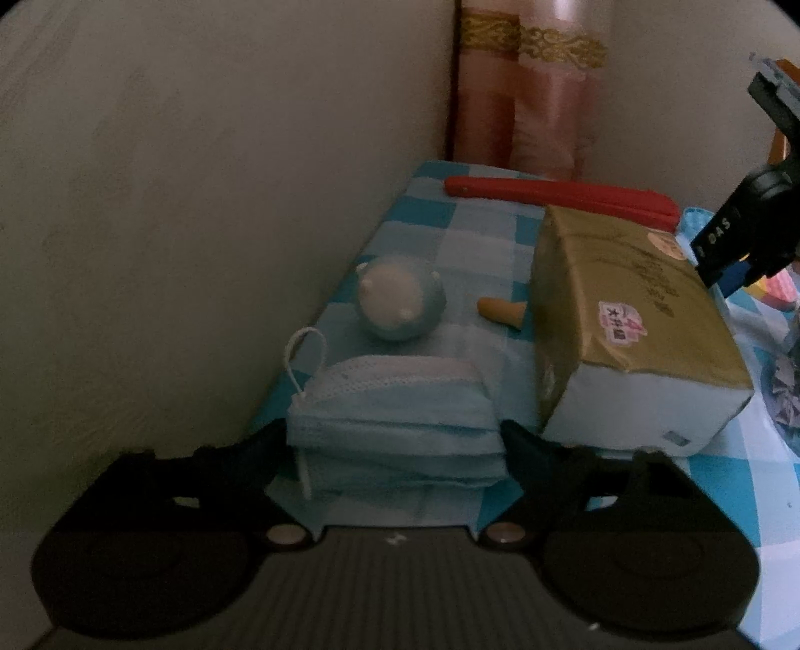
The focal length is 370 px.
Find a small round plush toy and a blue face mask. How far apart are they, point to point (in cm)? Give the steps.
Small round plush toy: pixel (401, 301), depth ≈ 17.2 cm
Blue face mask: pixel (376, 420), depth ≈ 12.7 cm
Gap in the image plane ≈ 4.6 cm
Depth gap = 17.2 − 12.7 = 4.5 cm
Total distance = √(gap in the image plane² + depth gap²) = √(4.6² + 4.5²) = 6.4 cm
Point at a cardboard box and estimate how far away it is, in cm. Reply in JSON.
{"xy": [640, 362], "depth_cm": 11.3}
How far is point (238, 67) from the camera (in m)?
0.096
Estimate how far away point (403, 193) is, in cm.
34.6
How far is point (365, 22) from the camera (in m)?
0.168
